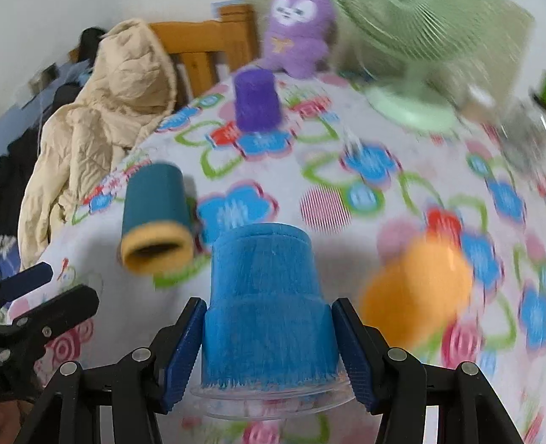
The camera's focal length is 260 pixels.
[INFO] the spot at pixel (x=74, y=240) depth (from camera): 25.9 cm.
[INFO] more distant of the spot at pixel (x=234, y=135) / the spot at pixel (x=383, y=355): The spot at pixel (x=234, y=135).
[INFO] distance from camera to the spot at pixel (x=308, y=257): 11.7 cm.
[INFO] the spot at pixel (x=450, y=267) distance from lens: 13.3 cm.
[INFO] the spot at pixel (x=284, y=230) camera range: 11.8 cm.
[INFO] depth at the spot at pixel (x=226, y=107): 39.6 cm.
